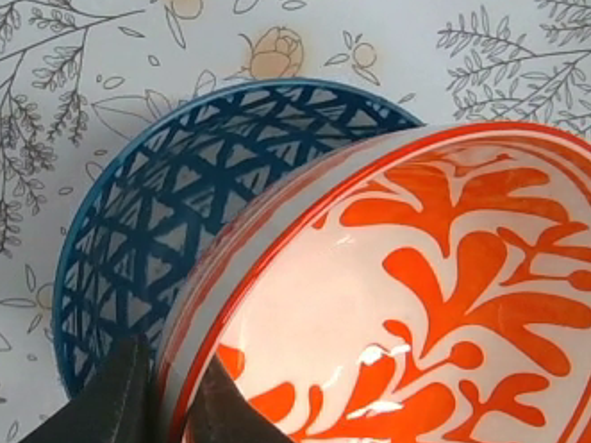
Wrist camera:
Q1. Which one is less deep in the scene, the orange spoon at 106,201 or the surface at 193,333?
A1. I can't answer that: there isn't an orange spoon in the photo.

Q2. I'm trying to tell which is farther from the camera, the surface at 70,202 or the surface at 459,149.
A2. the surface at 70,202

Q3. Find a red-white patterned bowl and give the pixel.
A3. 420,302

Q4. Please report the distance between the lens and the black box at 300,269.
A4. I don't see the black box anywhere in the frame.

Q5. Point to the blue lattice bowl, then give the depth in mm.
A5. 152,213, 151 mm

